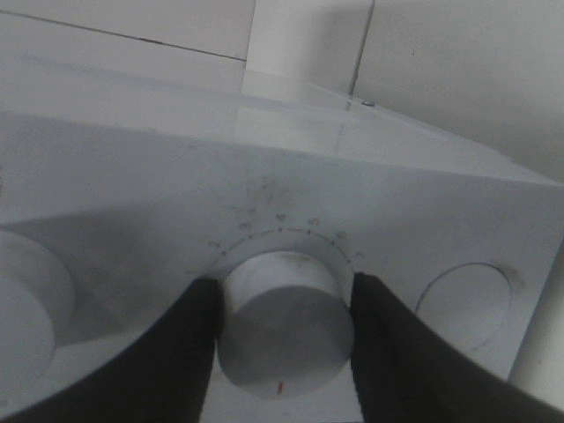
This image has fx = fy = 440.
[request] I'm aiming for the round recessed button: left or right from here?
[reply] right
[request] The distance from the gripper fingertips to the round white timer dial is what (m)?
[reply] 0.011
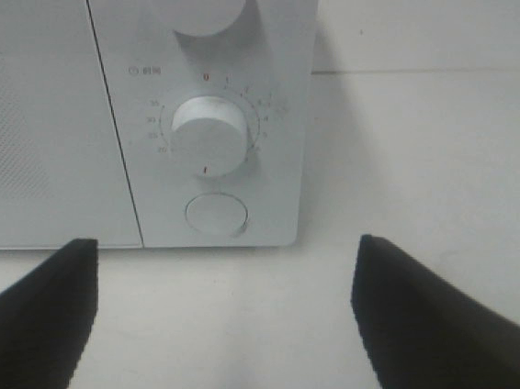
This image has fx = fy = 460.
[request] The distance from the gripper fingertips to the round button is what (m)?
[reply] 0.139
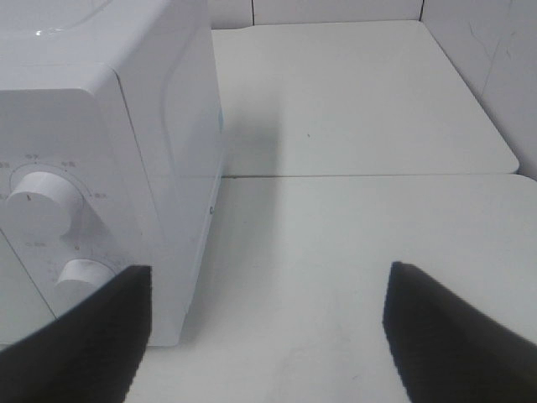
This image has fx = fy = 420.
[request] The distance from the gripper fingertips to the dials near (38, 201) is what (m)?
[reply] 0.176
